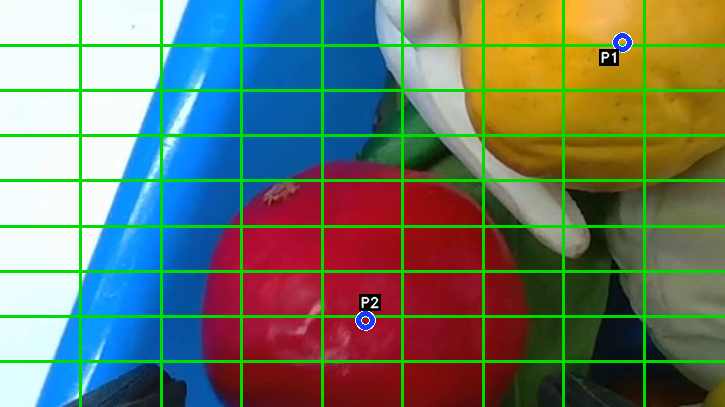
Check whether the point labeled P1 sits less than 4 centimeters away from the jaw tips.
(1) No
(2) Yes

(1) No

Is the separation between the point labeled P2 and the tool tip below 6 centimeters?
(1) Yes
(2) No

(1) Yes

